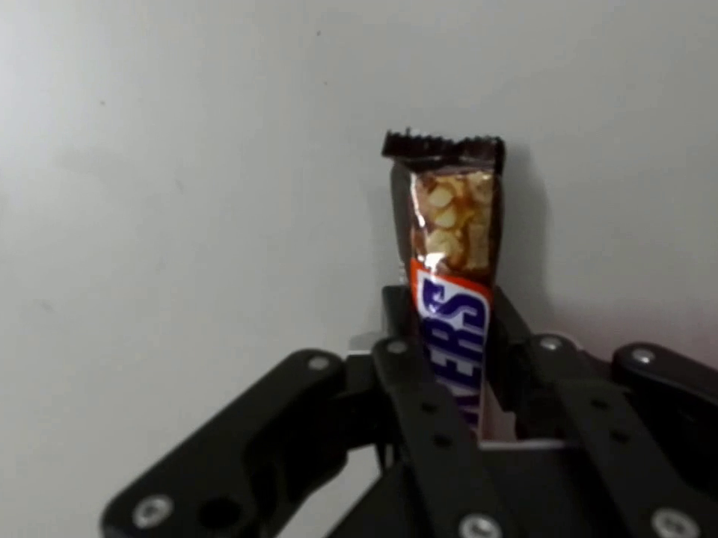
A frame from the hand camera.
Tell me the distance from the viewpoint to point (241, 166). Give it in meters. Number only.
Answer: 0.169
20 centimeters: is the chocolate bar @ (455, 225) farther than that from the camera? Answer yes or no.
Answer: No
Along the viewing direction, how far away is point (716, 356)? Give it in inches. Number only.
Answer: 6.9
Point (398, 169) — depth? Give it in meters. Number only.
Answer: 0.153
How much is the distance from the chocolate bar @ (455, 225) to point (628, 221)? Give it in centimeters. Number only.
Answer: 6.0
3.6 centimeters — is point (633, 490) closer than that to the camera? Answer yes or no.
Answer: No
